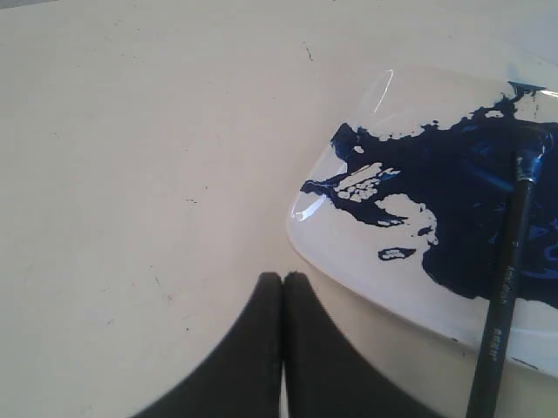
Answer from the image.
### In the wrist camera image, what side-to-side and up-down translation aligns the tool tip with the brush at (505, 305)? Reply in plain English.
The move is 0.122 m to the right and 0.070 m down.

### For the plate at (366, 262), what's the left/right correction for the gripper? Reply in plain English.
My estimate is 0.054 m to the right.

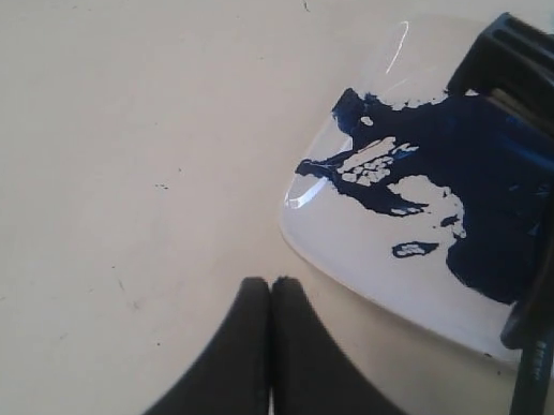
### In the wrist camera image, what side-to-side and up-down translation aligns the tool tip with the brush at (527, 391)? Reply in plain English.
The move is 0.106 m to the right and 0.087 m down.

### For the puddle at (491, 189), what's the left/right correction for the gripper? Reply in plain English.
My estimate is 0.122 m to the right.

